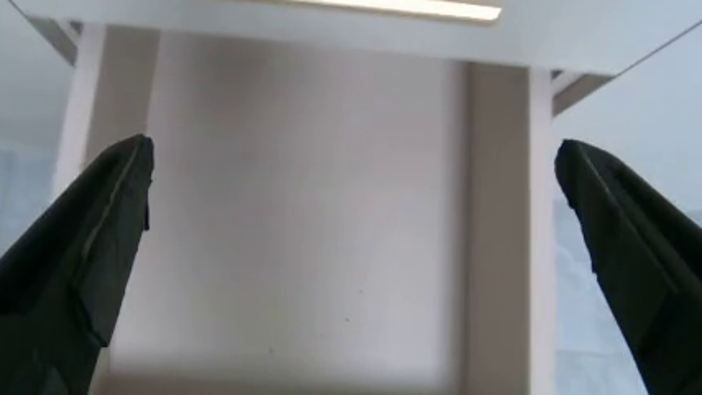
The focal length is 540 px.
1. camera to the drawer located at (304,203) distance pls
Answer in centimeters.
52.6 centimeters
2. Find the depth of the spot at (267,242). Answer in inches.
20.5 inches
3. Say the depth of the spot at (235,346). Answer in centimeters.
50.5 centimeters
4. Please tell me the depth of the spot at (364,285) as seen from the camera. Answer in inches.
20.7 inches
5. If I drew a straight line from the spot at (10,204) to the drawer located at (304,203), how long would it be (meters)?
0.584 meters
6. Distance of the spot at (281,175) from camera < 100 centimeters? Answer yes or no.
Yes
